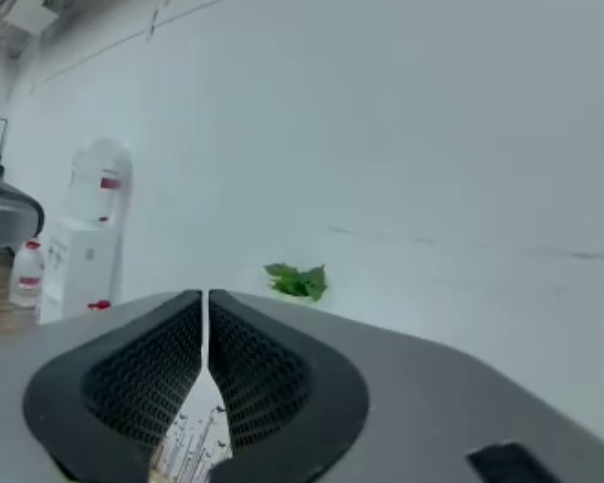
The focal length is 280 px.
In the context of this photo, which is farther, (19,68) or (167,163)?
(19,68)

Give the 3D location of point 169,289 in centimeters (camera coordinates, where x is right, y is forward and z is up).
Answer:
(-55.7, 115.5, -23.7)

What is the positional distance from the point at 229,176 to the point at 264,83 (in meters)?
0.397

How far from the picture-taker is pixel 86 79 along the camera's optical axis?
144.2cm

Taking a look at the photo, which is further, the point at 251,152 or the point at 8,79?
the point at 8,79

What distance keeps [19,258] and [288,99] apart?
6.992 ft

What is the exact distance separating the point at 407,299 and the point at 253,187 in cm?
61.2

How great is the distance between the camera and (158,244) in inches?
46.12

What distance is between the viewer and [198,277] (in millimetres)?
1095

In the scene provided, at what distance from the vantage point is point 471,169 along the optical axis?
2.493 ft

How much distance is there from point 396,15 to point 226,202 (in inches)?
36.54

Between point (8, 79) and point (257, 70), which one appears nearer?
point (257, 70)

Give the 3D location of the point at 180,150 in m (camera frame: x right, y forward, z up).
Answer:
(-0.536, 1.110, 0.389)

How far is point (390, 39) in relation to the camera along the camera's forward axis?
0.787 m

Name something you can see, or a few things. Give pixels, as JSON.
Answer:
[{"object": "card", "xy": [187, 430]}]

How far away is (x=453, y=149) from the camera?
0.772m

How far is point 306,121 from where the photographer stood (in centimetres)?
90.9

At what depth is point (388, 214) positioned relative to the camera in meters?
0.849
